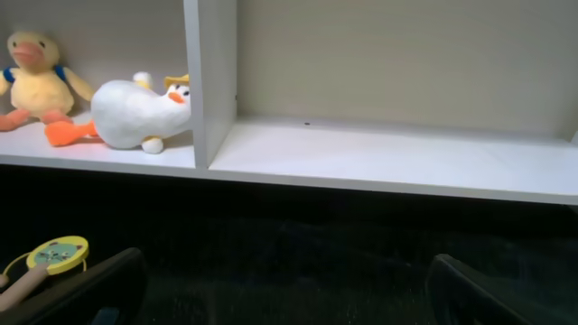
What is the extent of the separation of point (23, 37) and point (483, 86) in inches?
25.25

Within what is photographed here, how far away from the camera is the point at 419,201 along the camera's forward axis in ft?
1.386

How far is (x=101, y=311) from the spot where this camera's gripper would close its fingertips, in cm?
5.4

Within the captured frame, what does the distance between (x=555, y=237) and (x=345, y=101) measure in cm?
32.6

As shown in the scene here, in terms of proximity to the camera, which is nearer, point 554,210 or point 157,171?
point 157,171

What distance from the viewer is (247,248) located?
1.081 ft

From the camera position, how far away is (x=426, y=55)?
1.429 ft

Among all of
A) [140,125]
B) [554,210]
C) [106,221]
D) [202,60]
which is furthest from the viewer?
[554,210]

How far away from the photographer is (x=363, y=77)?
17.78 inches

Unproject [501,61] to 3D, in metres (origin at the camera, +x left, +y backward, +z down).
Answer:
(-0.320, -0.438, -0.155)

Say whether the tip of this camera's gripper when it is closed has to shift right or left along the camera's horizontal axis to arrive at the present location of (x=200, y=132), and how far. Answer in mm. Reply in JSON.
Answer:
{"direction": "left", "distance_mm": 88}

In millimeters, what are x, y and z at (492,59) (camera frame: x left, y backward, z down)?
(-305, -437, -158)

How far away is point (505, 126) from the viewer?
483 millimetres

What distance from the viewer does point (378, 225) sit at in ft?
1.230

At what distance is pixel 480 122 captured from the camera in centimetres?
48.1

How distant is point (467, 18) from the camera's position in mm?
413

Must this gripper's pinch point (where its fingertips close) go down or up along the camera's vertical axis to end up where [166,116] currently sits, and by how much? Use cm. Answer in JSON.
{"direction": "up", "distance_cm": 8.3}

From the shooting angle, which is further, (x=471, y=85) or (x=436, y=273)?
(x=471, y=85)

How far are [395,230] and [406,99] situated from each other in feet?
0.711

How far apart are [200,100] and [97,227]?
0.206 metres

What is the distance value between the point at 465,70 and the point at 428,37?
8.0cm

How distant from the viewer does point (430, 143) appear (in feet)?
1.366

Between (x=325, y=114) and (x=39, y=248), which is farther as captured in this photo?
(x=325, y=114)

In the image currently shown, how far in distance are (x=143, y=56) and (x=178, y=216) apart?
0.244 metres

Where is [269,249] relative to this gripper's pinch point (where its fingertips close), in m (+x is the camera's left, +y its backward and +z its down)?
(0.020, -0.232, 0.064)

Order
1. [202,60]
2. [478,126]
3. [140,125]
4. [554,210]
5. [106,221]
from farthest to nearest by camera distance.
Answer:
[478,126] > [554,210] > [106,221] > [140,125] > [202,60]

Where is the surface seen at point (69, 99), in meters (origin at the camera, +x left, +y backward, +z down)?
(0.302, -0.406, -0.091)
